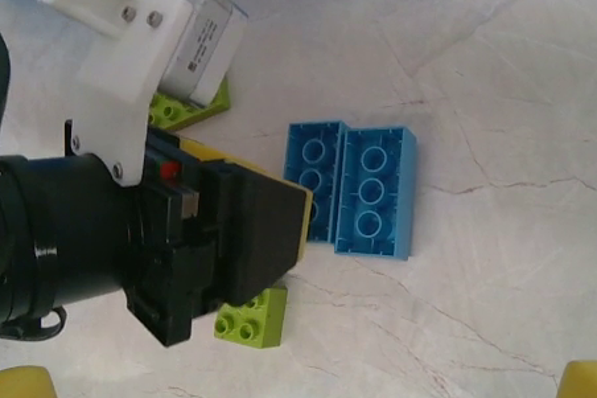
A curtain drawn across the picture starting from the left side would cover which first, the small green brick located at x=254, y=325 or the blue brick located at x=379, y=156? the small green brick
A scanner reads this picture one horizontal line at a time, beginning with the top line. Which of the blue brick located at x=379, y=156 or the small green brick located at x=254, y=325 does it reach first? the blue brick
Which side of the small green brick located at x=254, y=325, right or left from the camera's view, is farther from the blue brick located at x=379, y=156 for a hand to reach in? left
